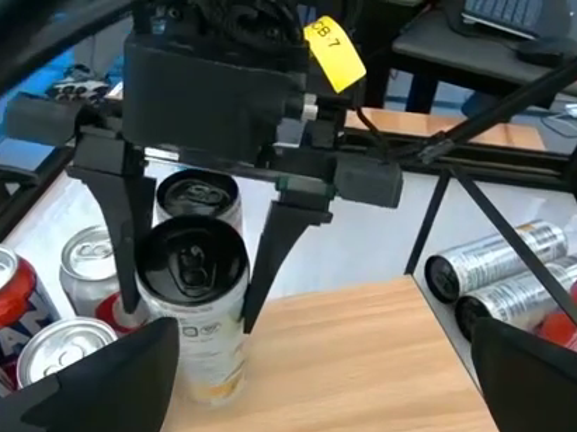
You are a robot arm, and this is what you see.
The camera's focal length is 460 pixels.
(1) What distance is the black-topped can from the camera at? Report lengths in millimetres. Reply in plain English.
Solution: The z-distance from the camera to the black-topped can is 220 mm.
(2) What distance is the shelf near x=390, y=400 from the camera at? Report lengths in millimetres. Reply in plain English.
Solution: The z-distance from the camera to the shelf is 364 mm.
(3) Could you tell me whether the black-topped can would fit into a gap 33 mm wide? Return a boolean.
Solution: false
